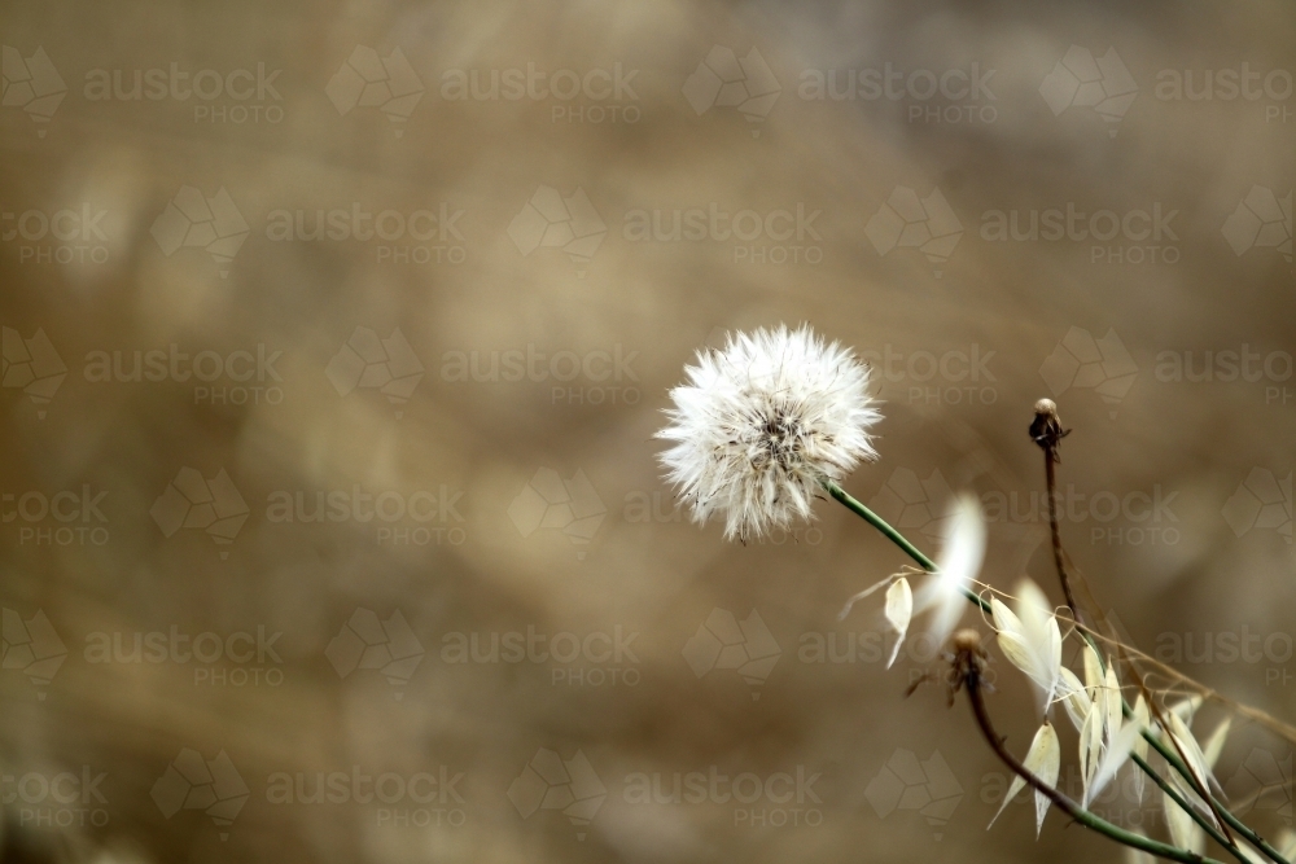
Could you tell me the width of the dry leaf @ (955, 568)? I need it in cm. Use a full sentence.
From the image, the width of the dry leaf @ (955, 568) is estimated at 0.6 cm.
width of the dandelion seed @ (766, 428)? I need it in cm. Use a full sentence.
To grasp the dandelion seed @ (766, 428), the gripper must open about 4.0 cm.
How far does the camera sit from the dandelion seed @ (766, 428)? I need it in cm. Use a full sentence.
In camera coordinates, the dandelion seed @ (766, 428) has a depth of 15.4 cm.
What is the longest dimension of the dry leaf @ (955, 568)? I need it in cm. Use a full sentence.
The longest visible dimension of the dry leaf @ (955, 568) is 2.4 cm.
